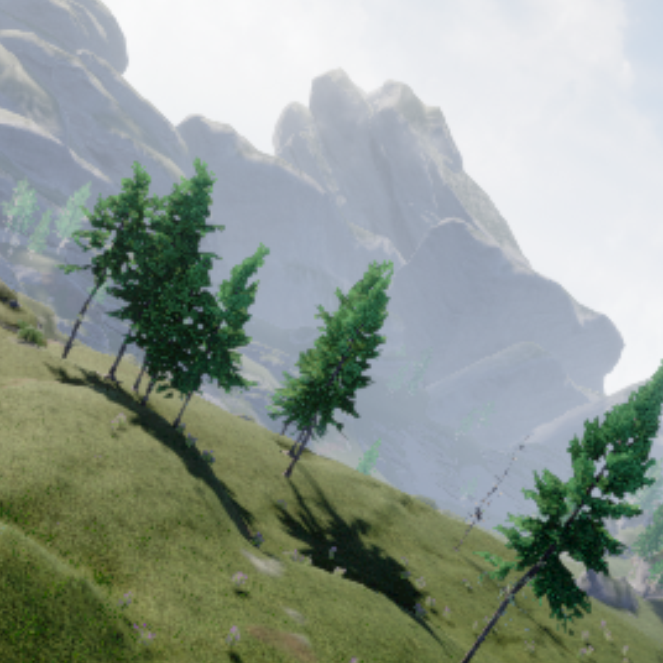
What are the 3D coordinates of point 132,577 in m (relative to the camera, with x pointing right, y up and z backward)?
(-6.58, -8.25, -25.76)

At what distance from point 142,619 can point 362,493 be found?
2861cm

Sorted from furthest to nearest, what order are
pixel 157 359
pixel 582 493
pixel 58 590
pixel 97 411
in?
pixel 157 359, pixel 97 411, pixel 582 493, pixel 58 590

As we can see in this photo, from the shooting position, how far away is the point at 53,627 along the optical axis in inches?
773

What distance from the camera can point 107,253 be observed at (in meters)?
47.8

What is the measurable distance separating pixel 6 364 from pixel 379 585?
22.4m

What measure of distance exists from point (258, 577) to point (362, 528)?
16.6 meters

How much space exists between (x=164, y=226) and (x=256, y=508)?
16681 millimetres

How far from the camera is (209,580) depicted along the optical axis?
27.6m

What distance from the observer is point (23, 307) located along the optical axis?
4959cm

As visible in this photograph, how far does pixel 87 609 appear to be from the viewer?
21056mm

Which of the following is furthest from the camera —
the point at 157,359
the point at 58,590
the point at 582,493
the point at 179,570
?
the point at 157,359

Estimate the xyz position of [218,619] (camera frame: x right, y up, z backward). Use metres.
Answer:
(-3.66, -9.51, -25.23)

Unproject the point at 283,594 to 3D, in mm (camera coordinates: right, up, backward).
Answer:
(-1808, -10080, -29264)

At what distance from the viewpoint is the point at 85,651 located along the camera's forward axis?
19.2 metres

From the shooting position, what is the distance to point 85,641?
20.1m

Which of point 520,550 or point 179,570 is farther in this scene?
point 520,550

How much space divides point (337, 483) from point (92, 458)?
844 inches

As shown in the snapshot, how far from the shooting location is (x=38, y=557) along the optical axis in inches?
831

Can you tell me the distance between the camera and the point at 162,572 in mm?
26609

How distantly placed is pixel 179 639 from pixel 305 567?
1034cm
